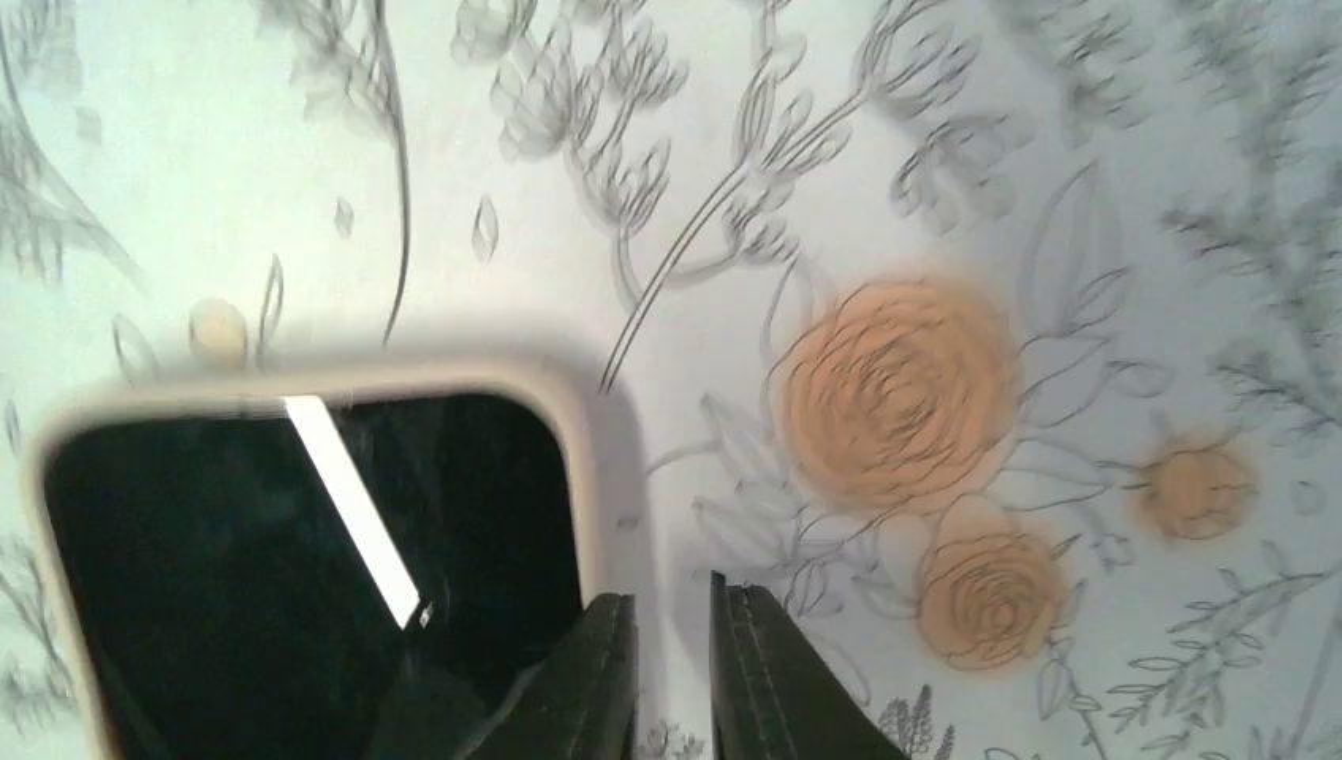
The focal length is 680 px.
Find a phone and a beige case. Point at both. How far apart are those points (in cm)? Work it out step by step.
Phone: pixel (318, 531), depth ≈ 10.2 cm
Beige case: pixel (519, 380), depth ≈ 10.2 cm
Difference in the image plane ≈ 3.8 cm
Depth difference = 10.2 - 10.2 = 0.0 cm
Total distance = √(difference in the image plane² + depth difference²) = √(3.8² + 0.0²) = 3.8 cm
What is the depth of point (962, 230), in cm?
10.2
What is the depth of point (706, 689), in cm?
11.7
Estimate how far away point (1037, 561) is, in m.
0.116
